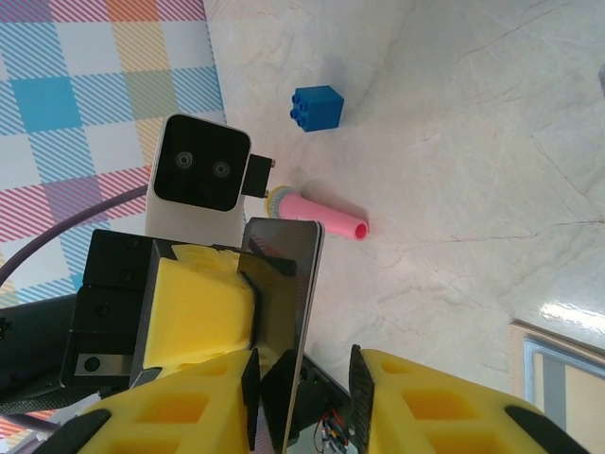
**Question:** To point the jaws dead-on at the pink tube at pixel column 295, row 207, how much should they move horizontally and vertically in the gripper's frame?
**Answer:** The in-plane displacement from the gripper axis to the pink tube at pixel column 295, row 207 amounts to 6 mm left and 103 mm down.

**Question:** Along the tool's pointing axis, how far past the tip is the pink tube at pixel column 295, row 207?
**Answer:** To be level with the pink tube at pixel column 295, row 207, the gripper must still advance 346 mm.

